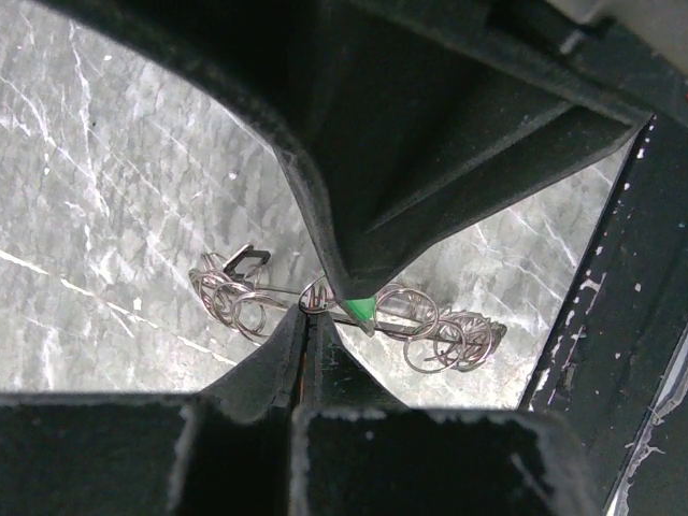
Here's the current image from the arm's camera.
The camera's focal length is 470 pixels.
Query: Which is more close to camera, point (294,343) or point (51,106)? Tell me briefly.
Result: Point (294,343), by the look of it.
Query: Which is more close to camera, point (664,173) or point (259,23)? Tell me briefly.
Result: Point (259,23), by the look of it.
Query: Which is more close to camera, point (360,220) or point (87,256)? Tell me briefly.
Result: Point (360,220), by the look of it.
Query: For the log: distance between point (259,23) and point (610,416) in inches? Tell me briefly.
Result: Just about 11.8 in.
Query: Can you estimate how far point (51,106) is from point (664,173) in inches? Tell me briefly.
Result: About 16.1 in.
Query: Can you tell how far point (610,416) is from the camera in inches? Answer in a sentence.
Result: The depth is 10.6 in.
